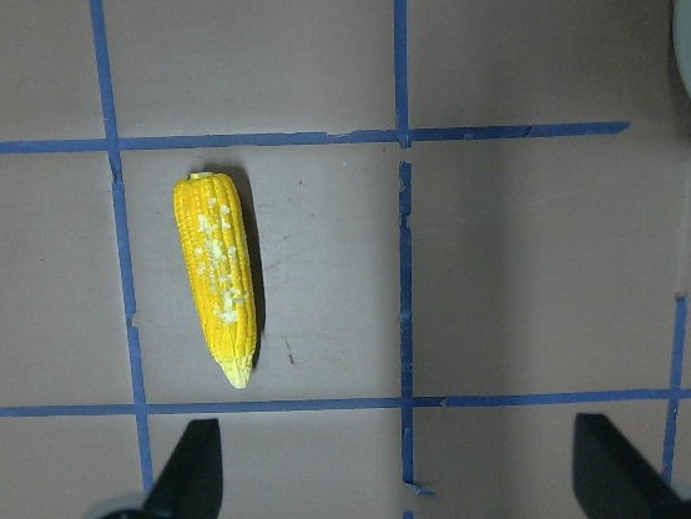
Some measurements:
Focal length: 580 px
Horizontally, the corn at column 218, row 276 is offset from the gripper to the left.
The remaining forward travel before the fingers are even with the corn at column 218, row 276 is 30.0 centimetres.
